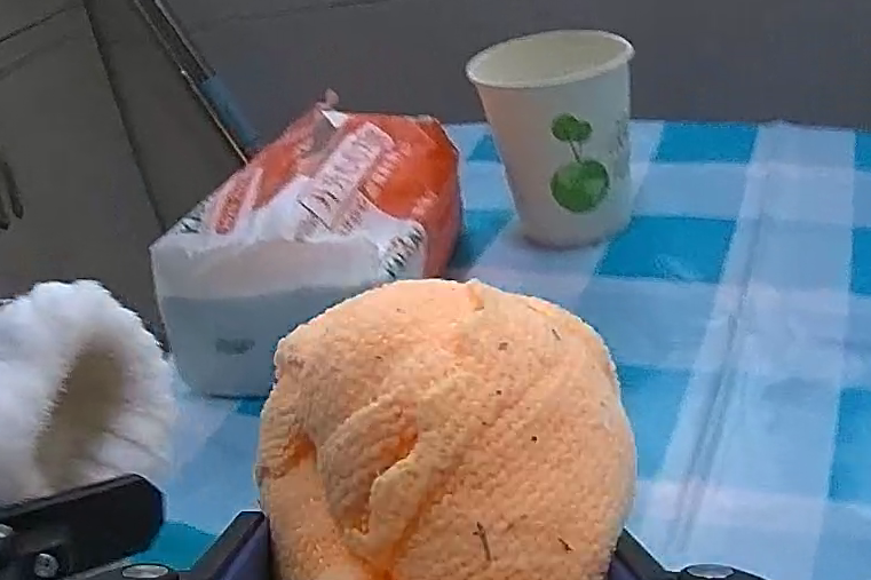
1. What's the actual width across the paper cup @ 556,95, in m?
0.054 m
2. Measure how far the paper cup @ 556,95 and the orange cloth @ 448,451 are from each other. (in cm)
24.0 cm
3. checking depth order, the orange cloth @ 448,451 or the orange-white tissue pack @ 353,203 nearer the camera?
The orange cloth
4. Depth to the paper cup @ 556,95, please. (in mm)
313 mm
